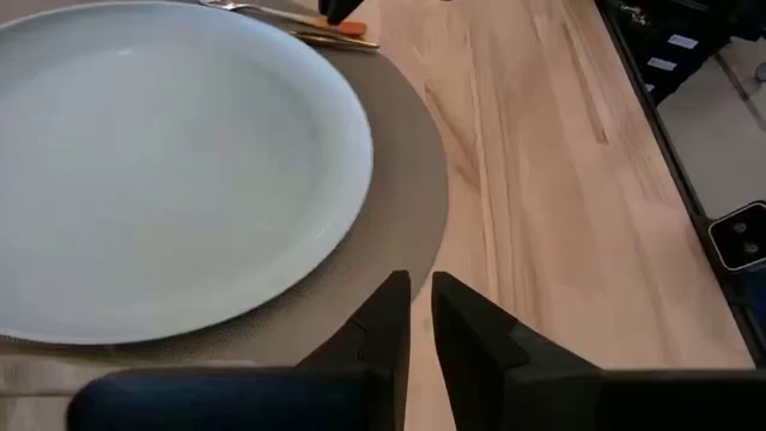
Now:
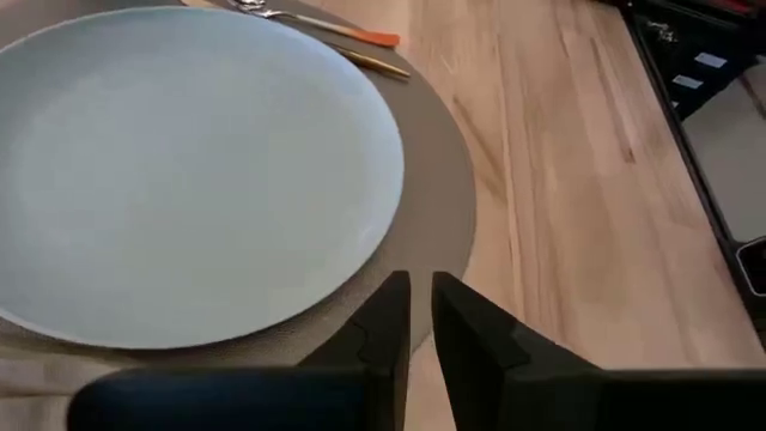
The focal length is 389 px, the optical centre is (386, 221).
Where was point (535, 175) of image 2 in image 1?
[508, 160]
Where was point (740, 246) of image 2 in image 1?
[711, 222]
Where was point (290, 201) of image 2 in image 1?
[255, 195]
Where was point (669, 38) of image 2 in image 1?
[642, 22]
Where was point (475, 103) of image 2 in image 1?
[447, 90]
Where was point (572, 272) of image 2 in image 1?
[547, 256]
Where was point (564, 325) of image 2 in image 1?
[539, 308]
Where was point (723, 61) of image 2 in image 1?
[695, 42]
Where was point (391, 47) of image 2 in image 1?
[358, 35]
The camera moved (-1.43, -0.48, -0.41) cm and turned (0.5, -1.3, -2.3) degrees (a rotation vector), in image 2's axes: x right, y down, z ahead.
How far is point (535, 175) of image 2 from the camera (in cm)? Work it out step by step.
Same point in image 1: (508, 160)
Lens distortion: small
With the camera's turn undone = (508, 160) rotated by (-0.5, 1.3, 2.3) degrees = (520, 168)
Shift in x = 520 − 535 = -15 px
Pixels from centre = 520 − 386 = 134 px
Depth = (focal length × move right − pixels from centre × move ahead) ÷ shift = (389 × (-1.43) − 134 × (-0.41)) ÷ (-15) = (-556.27 − (-54.94)) ÷ (-15) = -501.33 ÷ (-15) = 33.4 cm
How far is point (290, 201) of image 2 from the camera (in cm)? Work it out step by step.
Same point in image 1: (255, 195)
Lens distortion: small
With the camera's turn undone = (255, 195) rotated by (-0.5, 1.3, 2.3) degrees = (266, 194)
Shift in x = 266 − 290 = -24 px
Pixels from centre = 266 − 386 = -120 px
Depth = (focal length × move right − pixels from centre × move ahead) ÷ shift = (389 × (-1.43) − (-120) × (-0.41)) ÷ (-24) = (-556.27 − 49.2) ÷ (-24) = -605.47 ÷ (-24) = 25.2 cm
